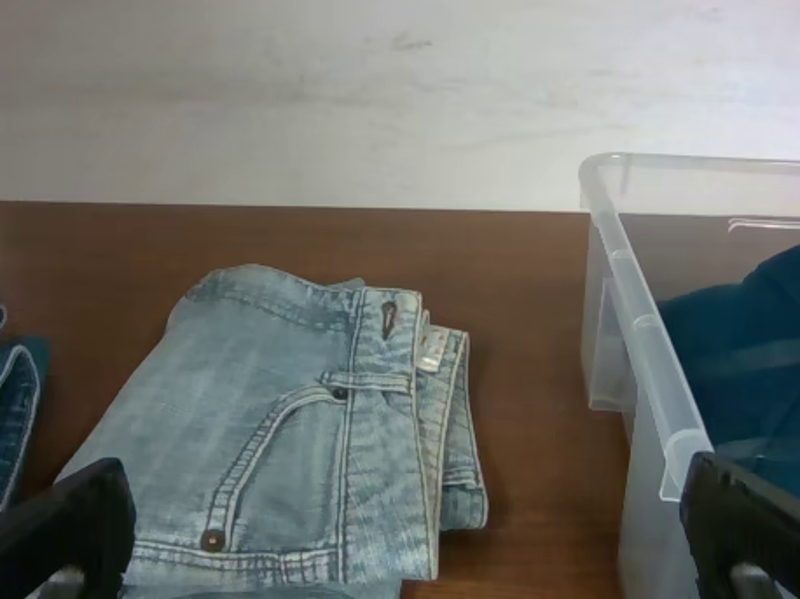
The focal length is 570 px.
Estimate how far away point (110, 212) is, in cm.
63.1
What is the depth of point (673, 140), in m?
0.579
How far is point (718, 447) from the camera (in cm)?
24.0
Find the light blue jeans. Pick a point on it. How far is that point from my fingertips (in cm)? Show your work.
Where the fingertips would meet: at (406, 487), depth ~ 9.5 cm
Light blue jeans: at (280, 426), depth ~ 29.7 cm
Forward = object depth - fingertip depth = 29.7 - 9.5 = 20.2 cm
Right of the fingertips ~ -6.8 cm
Down from the fingertips ~ 4.0 cm
Distance = sqrt(forward**2 + right**2 + down**2) = sqrt(20.2**2 + (-6.8)**2 + 4.0**2) = 21.7 cm
